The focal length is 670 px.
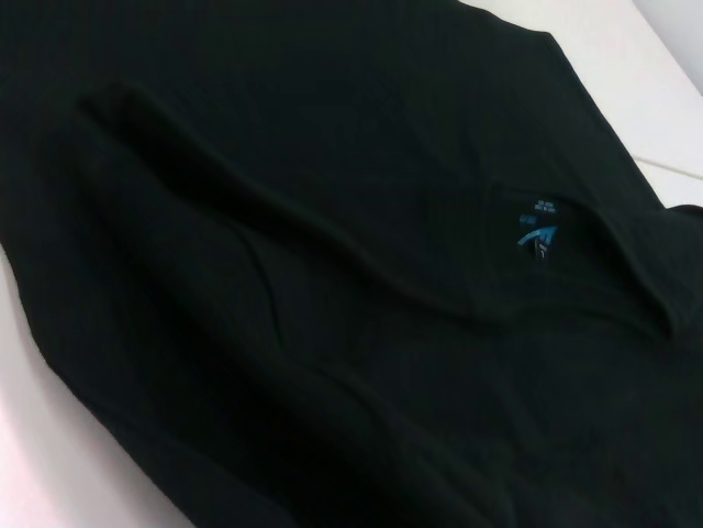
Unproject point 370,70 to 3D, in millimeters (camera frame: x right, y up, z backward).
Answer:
(16, 115, -393)

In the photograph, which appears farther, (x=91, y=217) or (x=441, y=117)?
(x=441, y=117)

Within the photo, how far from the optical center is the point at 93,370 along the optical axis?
19.7 centimetres

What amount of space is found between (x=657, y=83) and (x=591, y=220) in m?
0.442

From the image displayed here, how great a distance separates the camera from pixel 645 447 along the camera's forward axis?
335mm

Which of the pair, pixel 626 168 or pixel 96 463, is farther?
pixel 626 168

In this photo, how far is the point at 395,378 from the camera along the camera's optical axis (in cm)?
26.6

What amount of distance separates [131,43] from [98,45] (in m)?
0.016

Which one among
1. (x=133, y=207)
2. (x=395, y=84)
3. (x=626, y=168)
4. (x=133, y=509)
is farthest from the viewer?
(x=626, y=168)

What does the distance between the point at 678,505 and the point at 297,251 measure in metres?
0.223

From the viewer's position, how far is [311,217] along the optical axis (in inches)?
10.92

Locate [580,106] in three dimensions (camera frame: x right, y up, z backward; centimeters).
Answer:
(19.7, 13.5, -56.3)

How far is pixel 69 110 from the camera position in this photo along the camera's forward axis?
244 millimetres

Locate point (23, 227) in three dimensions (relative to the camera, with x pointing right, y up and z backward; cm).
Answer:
(-9.9, 1.3, -21.0)

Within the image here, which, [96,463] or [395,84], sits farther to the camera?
[395,84]

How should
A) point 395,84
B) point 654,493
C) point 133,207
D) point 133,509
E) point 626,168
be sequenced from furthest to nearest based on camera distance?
point 626,168, point 395,84, point 654,493, point 133,207, point 133,509

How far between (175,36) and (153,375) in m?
0.169

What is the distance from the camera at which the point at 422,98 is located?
1.343 feet

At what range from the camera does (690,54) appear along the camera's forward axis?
2.991 ft

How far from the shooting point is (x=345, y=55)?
0.386m

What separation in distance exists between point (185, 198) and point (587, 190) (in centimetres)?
32.1

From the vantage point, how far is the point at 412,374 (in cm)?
27.3

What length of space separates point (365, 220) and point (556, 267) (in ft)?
0.457
